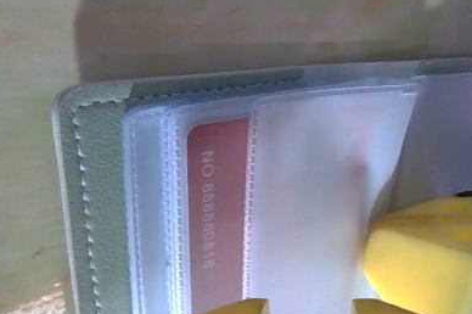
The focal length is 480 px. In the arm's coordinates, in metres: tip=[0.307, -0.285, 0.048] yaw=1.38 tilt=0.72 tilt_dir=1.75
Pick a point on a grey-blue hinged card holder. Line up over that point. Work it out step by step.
Grey-blue hinged card holder: pixel (99, 205)
Where the gripper would land: (246, 247)
Gap right in the picture ≈ -0.030 m
Gap up in the picture ≈ 0.016 m
Picture right, in the arm's axes = (cos(yaw), sin(yaw)) = (cos(1.38), sin(1.38)) = (0.190, 0.982)
Picture up, in the arm's axes = (-sin(yaw), cos(yaw)) = (-0.982, 0.190)
Move = gap right * picture right + gap up * picture up = -0.030 * (0.190, 0.982) + 0.016 * (-0.982, 0.190) = (-0.021, -0.026) m
Target = tip + move = (0.307, -0.285) + (-0.021, -0.026) = (0.286, -0.311) m
Length of the move = sqrt((-0.021)^2 + (-0.026)^2) = 0.033 m
Lined up to begin with (within 0.02 m)? 0.033 >= 0.02, so no
